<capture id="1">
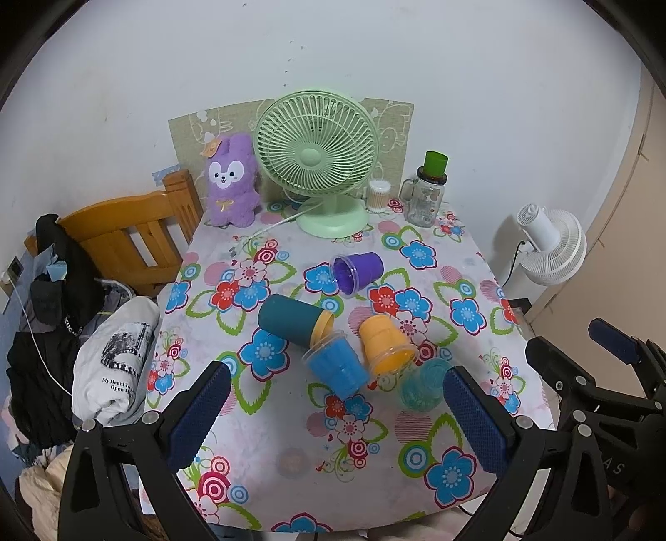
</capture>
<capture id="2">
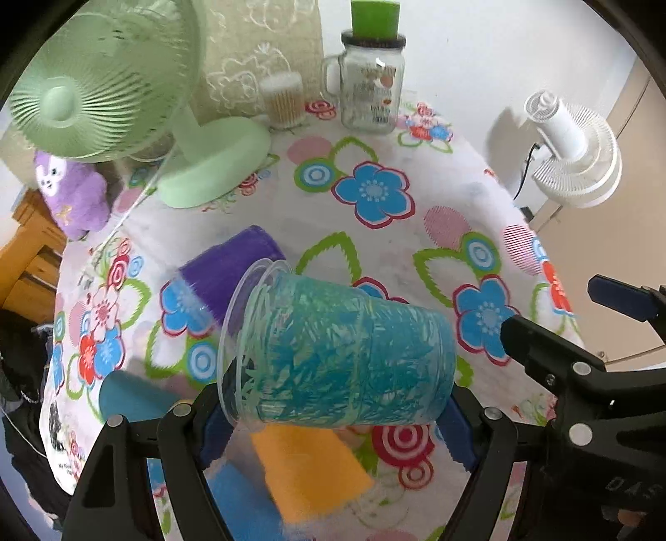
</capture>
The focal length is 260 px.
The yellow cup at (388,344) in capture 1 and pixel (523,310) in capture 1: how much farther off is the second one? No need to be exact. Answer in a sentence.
My estimate is 98 cm.
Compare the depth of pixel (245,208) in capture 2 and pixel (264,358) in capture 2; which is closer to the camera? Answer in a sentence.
The closer one is pixel (264,358) in capture 2.
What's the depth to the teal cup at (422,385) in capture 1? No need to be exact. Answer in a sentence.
The teal cup at (422,385) in capture 1 sits about 29 cm away.
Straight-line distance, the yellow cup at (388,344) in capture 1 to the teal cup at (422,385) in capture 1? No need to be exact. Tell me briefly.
8 cm
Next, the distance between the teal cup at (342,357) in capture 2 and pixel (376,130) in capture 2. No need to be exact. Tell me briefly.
31 cm
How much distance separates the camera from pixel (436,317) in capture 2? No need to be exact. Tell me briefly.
Estimated at 10 cm.
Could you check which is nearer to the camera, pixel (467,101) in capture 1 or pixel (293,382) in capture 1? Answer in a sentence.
It's pixel (293,382) in capture 1.
